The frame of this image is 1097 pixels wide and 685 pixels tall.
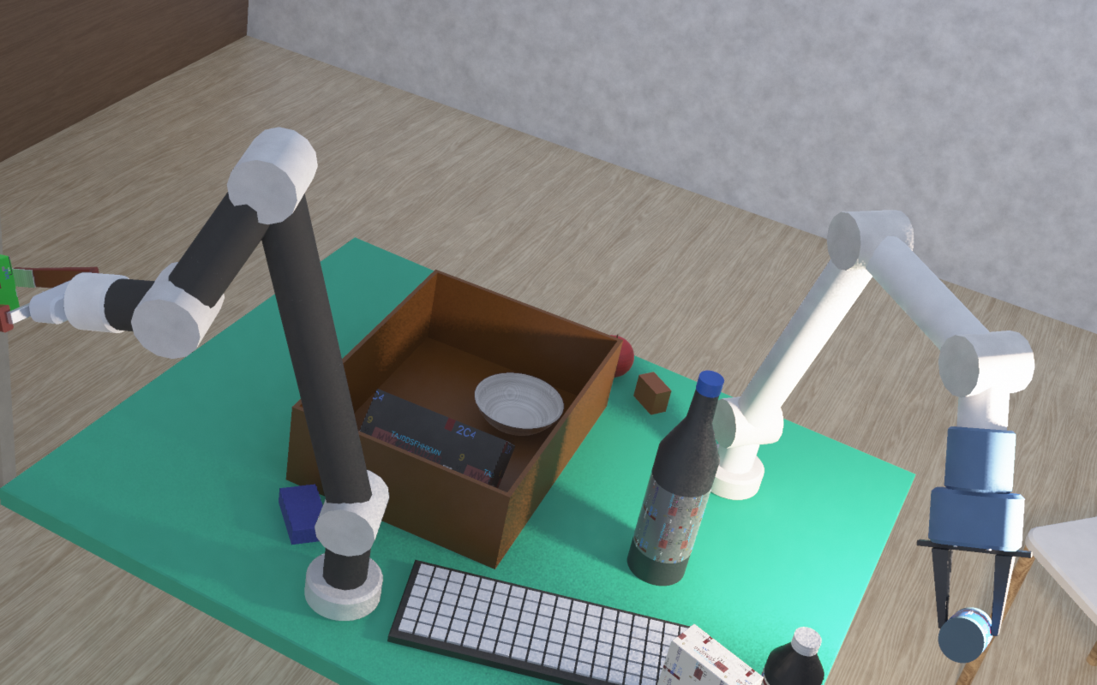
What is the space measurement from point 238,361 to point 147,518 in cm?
34.4

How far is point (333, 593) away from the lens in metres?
1.578

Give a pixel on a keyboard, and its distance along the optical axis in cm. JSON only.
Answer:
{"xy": [529, 629], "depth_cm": 161.0}

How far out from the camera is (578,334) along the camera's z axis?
1975 millimetres

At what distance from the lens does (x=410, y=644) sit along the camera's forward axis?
1.573 metres

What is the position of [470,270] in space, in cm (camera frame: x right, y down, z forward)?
(-22.8, -21.3, 403.7)

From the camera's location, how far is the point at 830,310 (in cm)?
164.6

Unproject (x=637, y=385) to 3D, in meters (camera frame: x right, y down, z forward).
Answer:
(0.132, 0.064, 2.044)

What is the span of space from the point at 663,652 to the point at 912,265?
53.3 centimetres

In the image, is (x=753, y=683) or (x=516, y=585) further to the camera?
(x=516, y=585)

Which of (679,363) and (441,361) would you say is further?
(679,363)

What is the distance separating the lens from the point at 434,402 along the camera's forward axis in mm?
1957

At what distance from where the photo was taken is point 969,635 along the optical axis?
1404mm

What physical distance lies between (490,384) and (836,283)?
0.561 m

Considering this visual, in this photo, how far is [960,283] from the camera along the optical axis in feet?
14.671

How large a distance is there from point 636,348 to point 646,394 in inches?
71.88

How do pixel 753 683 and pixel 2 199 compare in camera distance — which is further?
pixel 2 199

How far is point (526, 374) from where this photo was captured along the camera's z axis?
204.6 centimetres
